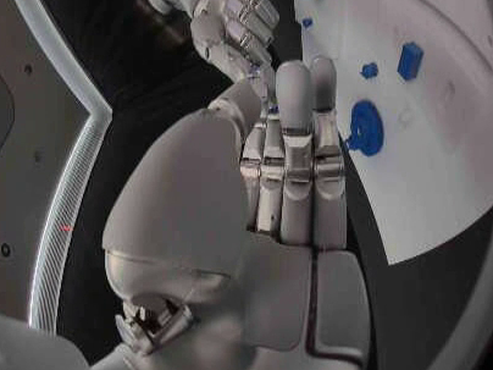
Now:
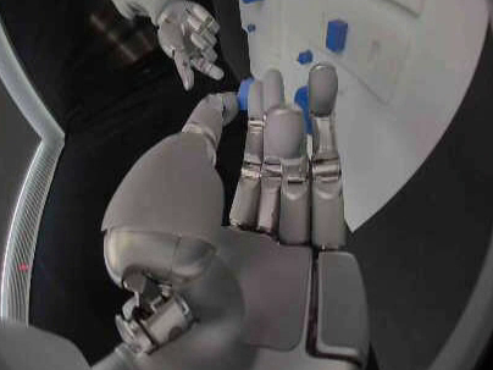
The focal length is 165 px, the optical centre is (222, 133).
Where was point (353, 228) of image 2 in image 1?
[391, 263]
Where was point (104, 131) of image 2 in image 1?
[150, 109]
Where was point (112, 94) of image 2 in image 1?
[159, 75]
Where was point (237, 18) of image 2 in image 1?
[290, 6]
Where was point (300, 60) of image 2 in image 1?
[364, 73]
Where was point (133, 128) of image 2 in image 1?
[179, 109]
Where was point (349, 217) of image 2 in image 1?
[389, 253]
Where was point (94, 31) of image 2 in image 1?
[140, 14]
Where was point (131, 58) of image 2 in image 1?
[177, 40]
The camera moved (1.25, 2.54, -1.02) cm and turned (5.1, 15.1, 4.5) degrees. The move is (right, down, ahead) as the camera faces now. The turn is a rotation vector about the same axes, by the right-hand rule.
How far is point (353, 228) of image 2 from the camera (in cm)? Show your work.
Same point in image 1: (391, 263)
Lens distortion: too large to triangulate
Depth ≈ 17.5 cm
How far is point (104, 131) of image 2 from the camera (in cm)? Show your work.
Same point in image 1: (150, 109)
Lens distortion: too large to triangulate
Depth ≈ 119.9 cm
